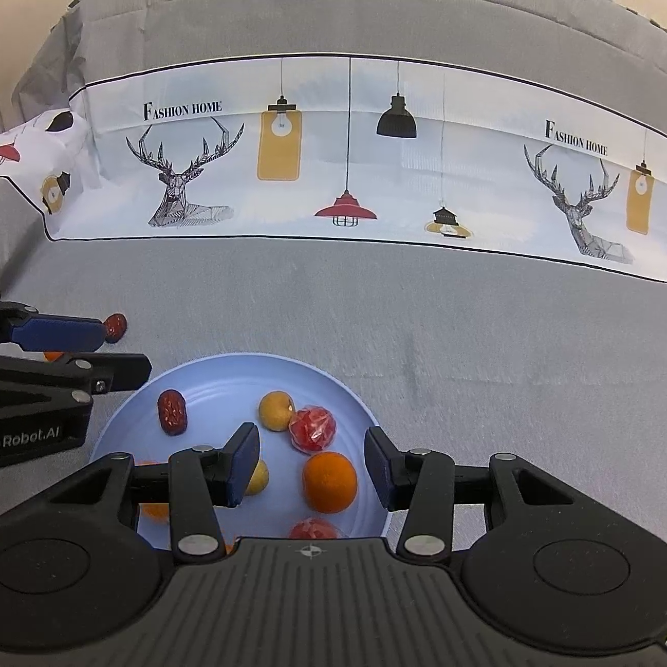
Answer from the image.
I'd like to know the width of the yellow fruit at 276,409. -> 27 mm
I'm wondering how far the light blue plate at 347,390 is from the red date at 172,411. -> 127 mm
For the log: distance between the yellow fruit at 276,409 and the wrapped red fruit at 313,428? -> 32 mm
